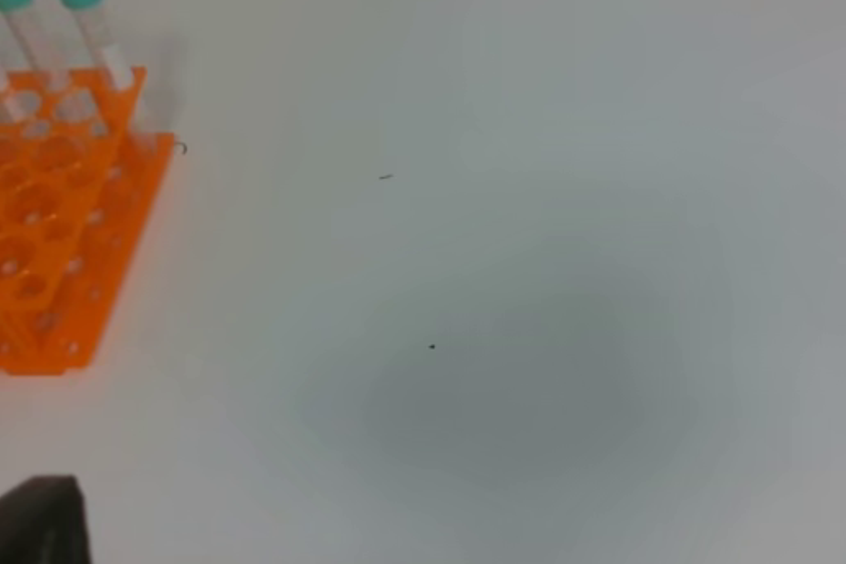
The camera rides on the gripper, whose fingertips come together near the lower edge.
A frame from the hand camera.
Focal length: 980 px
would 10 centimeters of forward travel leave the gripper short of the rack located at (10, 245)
Yes
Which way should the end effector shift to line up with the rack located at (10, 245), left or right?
left
